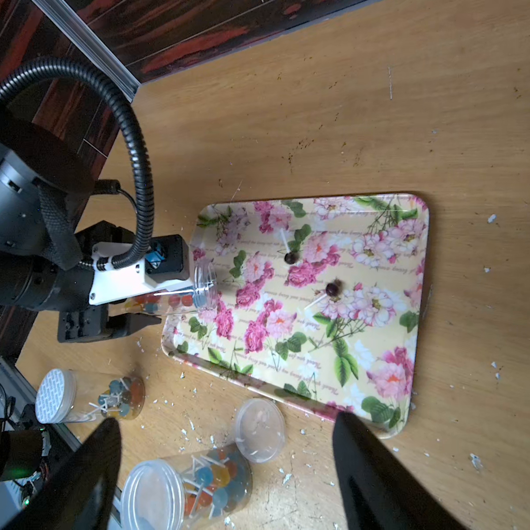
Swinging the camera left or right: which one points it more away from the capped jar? right
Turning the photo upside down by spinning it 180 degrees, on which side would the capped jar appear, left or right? right
